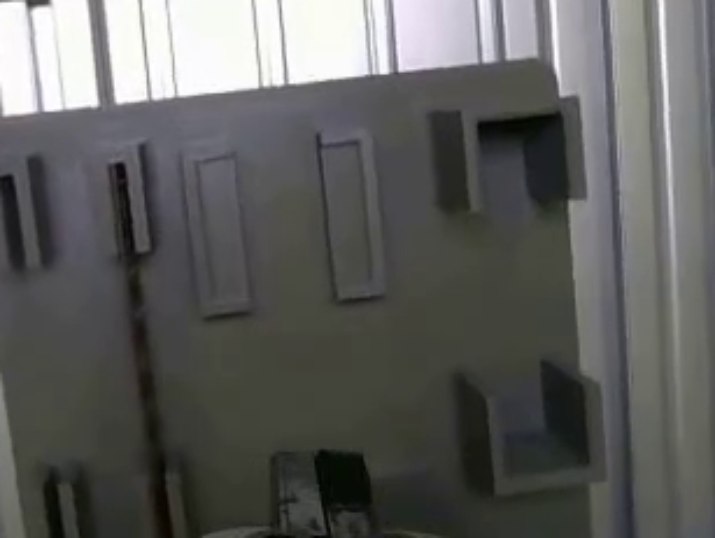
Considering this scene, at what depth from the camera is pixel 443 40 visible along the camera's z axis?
0.329 meters

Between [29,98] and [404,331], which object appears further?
[404,331]

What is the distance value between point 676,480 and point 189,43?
0.246 meters

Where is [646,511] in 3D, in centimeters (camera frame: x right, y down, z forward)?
(10.8, 9.2, 36.8)

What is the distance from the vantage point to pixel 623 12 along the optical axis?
0.340m

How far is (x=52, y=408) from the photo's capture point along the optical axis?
31.5 cm

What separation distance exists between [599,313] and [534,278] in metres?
0.032

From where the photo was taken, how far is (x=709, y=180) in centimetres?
35.5

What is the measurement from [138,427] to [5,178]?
0.100 meters

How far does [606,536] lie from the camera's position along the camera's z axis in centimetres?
36.7

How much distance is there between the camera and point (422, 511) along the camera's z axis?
13.57 inches

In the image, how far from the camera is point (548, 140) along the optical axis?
1.018 feet

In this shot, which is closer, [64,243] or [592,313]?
[64,243]

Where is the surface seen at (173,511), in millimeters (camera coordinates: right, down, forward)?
(-62, 82, 308)

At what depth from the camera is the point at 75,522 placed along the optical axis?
0.305m

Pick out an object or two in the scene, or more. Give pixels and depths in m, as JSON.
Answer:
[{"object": "grey holder plate", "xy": [285, 338], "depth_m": 0.327}]

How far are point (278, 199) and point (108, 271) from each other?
6.4 cm

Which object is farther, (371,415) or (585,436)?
(371,415)
